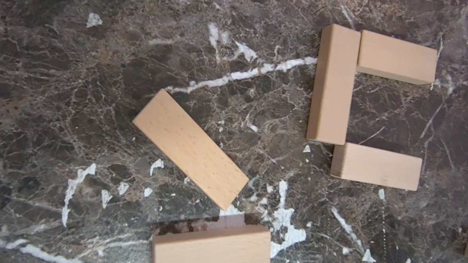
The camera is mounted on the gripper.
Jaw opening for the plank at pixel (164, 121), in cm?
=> Something like 2.9 cm.
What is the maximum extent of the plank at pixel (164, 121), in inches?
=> It's 3.5 in long.
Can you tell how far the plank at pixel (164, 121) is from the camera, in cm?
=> Close to 18.0 cm.
